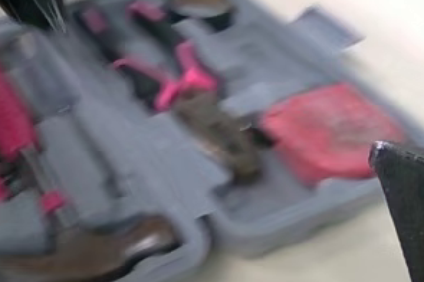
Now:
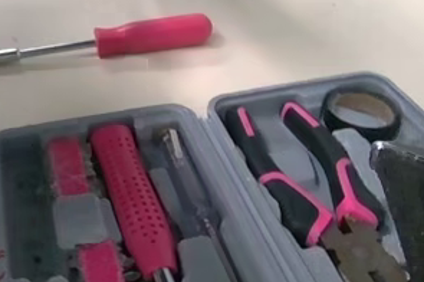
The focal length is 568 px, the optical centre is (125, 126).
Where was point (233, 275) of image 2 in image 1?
[89, 144]
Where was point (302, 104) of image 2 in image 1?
[144, 4]
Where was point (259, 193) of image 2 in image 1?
[108, 77]
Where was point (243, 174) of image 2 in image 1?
[93, 64]
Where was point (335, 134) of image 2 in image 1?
[175, 25]
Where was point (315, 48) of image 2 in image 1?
out of view
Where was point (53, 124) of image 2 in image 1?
out of view
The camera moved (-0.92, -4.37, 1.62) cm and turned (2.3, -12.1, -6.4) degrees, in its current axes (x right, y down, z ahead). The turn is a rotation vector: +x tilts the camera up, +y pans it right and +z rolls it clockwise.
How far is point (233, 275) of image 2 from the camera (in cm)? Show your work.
In image 1: (89, 144)
Lens distortion: small
Corrected for the turn = (89, 144) rotated by (-2.3, 12.1, 6.4) degrees = (206, 170)
Shift in y = 170 - 275 = -105 px
Pixels from centre = 170 - 126 = 44 px
Depth = (focal length · move down - pixels from centre · move ahead) / shift = (568 · (-4.37) - 44 · 1.62) / (-105) = (-2482.16 - 71.28) / (-105) = -2553.44 / (-105) = 24.3 cm
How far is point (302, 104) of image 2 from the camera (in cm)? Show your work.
In image 1: (144, 4)
Lens distortion: small
Corrected for the turn = (144, 4) rotated by (-2.3, 12.1, 6.4) degrees = (279, 34)
Shift in y = 34 - 104 = -70 px
Pixels from centre = 34 - 126 = -92 px
Depth = (focal length · move down - pixels from centre · move ahead) / shift = (568 · (-4.37) - (-92) · 1.62) / (-70) = (-2482.16 - (-149.04)) / (-70) = -2333.12 / (-70) = 33.3 cm
